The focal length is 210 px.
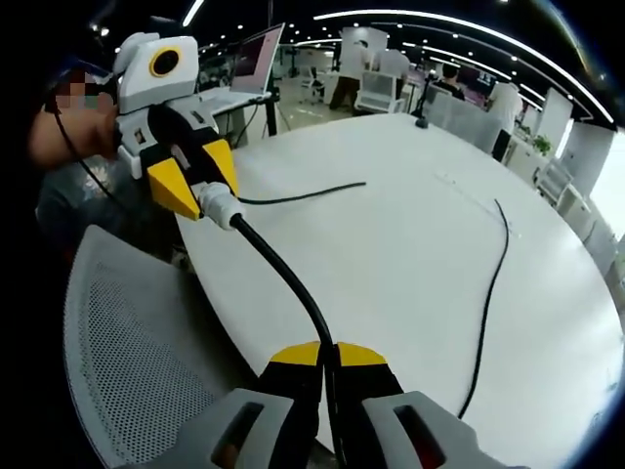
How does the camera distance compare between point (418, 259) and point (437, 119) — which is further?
point (437, 119)

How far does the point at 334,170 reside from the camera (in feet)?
1.49

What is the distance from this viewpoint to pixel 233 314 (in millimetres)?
231

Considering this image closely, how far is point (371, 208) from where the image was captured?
371 millimetres

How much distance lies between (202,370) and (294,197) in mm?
320

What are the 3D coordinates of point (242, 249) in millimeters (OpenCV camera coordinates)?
(-119, 12, 298)

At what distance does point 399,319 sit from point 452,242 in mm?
192

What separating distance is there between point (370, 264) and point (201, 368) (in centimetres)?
26.4

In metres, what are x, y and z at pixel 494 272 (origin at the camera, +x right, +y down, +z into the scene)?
(0.322, 0.056, 0.280)

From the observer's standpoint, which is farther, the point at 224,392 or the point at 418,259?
the point at 418,259

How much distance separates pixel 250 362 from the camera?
19.4 cm

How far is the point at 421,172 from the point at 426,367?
46.8 cm

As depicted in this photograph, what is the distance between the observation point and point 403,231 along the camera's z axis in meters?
0.34

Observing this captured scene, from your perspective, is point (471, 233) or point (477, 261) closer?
point (477, 261)

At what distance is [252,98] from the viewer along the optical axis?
1.451 ft

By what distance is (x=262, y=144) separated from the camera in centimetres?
55.6

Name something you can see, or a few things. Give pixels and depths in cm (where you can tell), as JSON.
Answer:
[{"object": "gland", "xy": [217, 205], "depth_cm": 10.3}, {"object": "cable", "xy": [287, 275]}, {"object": "mesh chair", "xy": [127, 341]}]

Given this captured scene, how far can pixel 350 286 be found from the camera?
0.870 feet
